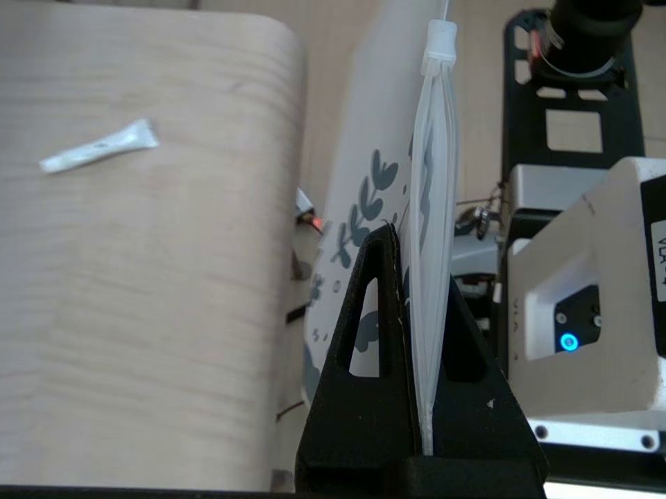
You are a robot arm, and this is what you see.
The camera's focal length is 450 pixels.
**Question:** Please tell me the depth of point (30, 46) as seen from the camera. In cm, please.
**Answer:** around 35.2 centimetres

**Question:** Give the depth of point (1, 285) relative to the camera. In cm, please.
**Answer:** around 29.3 centimetres

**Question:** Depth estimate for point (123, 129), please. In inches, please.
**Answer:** around 12.9 inches

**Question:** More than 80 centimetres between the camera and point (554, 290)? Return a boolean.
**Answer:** false

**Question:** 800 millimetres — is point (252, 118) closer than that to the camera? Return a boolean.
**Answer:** true

